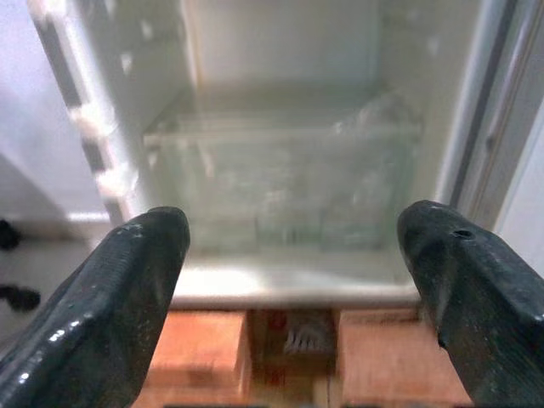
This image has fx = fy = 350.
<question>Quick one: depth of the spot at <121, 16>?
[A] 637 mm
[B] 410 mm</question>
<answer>B</answer>
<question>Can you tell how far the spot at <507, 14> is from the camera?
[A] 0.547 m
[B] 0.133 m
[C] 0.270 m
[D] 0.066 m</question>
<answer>C</answer>
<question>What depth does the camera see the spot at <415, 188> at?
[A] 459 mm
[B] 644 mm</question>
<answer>A</answer>
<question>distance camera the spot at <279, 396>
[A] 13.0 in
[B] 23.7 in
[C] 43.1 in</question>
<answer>B</answer>
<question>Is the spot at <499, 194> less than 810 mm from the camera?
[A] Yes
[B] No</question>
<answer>A</answer>
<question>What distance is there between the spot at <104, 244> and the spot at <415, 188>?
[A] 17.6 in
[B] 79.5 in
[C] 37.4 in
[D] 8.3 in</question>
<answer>A</answer>
